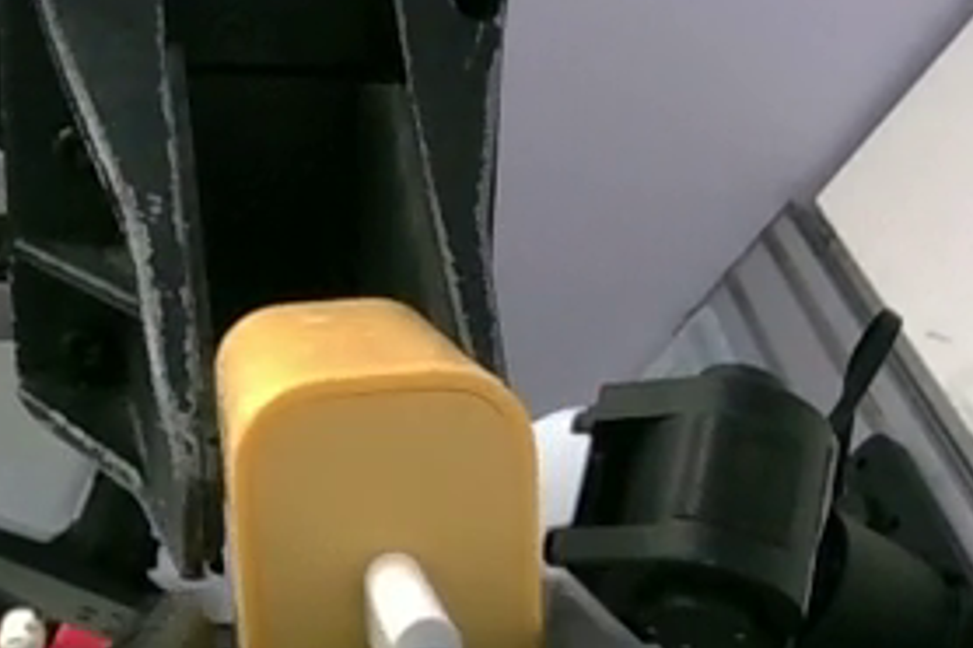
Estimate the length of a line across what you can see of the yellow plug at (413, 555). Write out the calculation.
Real size ≈ 2.8 cm
Endpoints: (231, 569), (542, 546)
Size in the image = √((542 - 231)² + (569 - 546)²) = 312 px
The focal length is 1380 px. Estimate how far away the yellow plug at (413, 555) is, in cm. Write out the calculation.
Depth = focal length · real size / size in the image = 1380 · 2.8 / 312 = 12.4 cm
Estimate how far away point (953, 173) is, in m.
0.617
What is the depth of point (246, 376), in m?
0.128
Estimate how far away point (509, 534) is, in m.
0.124
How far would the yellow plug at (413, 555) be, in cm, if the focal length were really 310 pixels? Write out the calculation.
Depth = focal length · real size / size in the image = 310 · 2.8 / 312 = 2.8 cm
